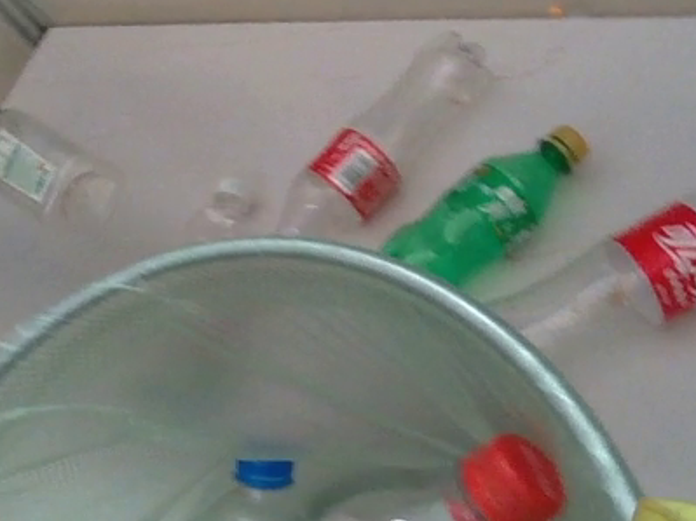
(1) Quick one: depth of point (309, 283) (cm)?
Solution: Its depth is about 24.3 cm.
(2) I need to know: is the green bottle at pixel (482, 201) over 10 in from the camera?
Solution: yes
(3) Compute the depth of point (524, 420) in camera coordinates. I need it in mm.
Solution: About 209 mm from the camera.
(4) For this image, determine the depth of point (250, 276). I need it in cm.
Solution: Around 25.0 cm.
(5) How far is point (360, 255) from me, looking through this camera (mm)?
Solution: Around 218 mm.
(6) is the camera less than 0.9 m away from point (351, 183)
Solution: yes
